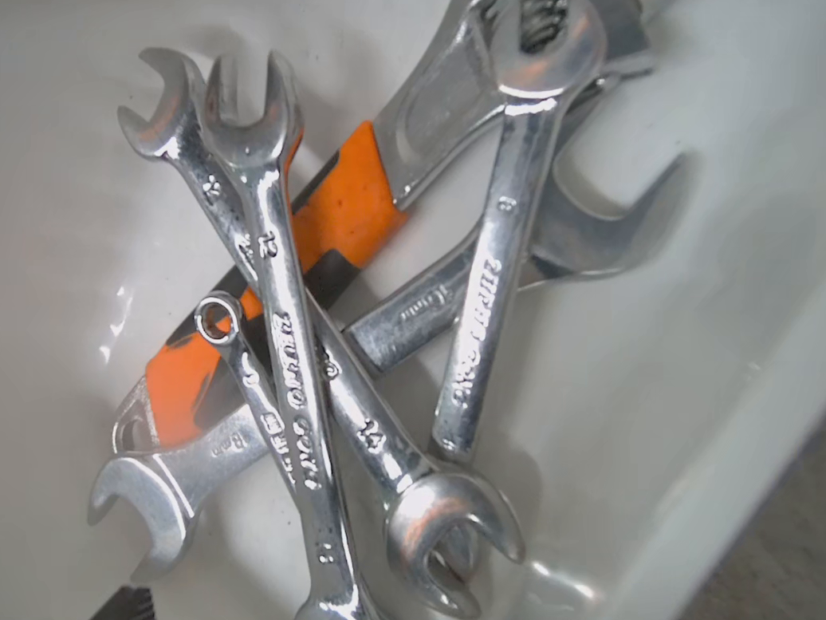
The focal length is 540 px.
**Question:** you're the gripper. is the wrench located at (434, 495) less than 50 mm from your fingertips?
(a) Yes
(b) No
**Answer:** (a) Yes

